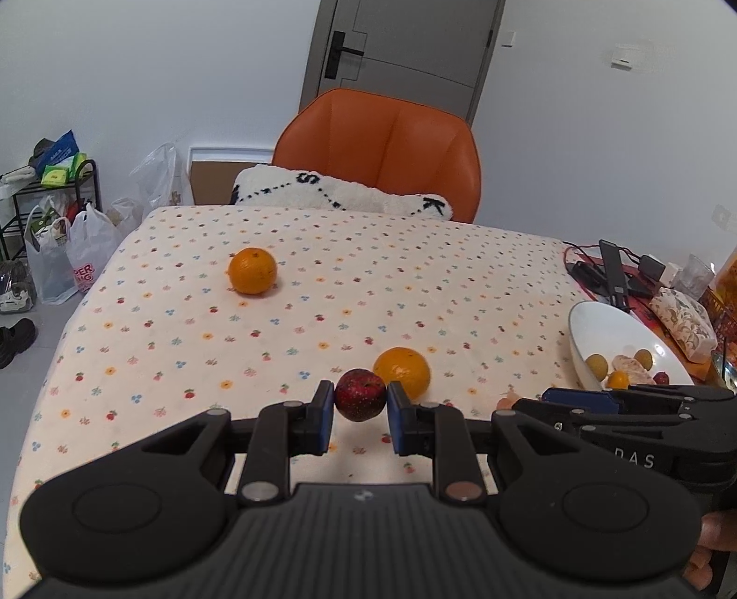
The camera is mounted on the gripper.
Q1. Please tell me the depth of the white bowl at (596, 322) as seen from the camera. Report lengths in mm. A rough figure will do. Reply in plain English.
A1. 335 mm from the camera.

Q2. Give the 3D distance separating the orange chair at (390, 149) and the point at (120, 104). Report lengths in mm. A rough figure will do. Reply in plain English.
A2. Estimated: 1334 mm.

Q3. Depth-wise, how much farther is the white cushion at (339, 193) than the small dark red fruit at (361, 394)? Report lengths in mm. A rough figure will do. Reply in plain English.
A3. Close to 558 mm.

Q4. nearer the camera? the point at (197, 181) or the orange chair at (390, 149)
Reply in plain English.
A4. Going with the orange chair at (390, 149).

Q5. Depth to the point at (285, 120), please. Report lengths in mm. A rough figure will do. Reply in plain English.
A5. Maybe 1422 mm.

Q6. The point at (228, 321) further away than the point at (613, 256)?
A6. No

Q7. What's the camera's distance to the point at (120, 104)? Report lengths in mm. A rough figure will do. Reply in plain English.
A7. The depth is 1097 mm.

